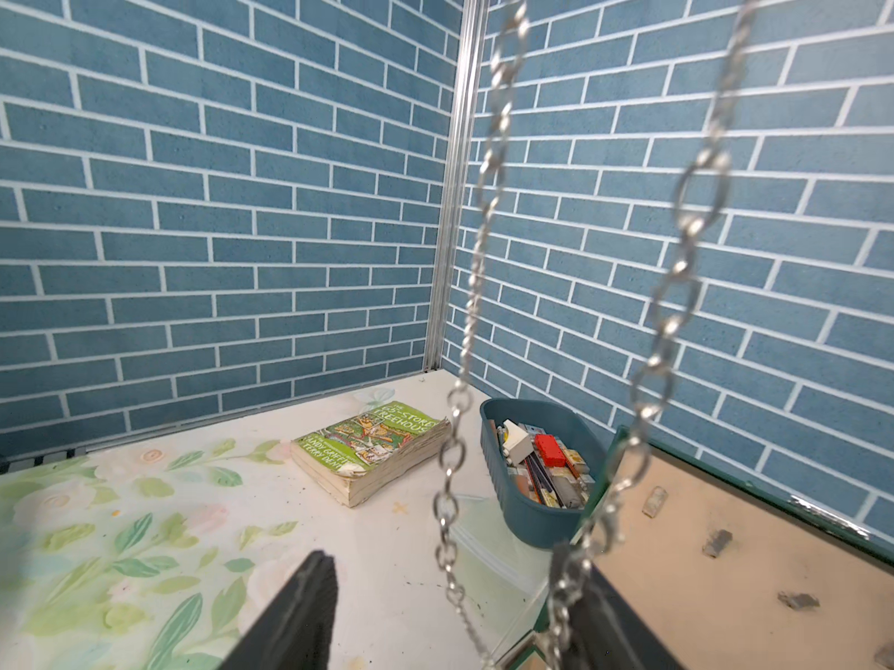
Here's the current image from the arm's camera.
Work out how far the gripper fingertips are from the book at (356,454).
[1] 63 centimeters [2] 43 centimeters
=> [2]
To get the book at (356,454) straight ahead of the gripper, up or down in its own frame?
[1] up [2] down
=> [2]
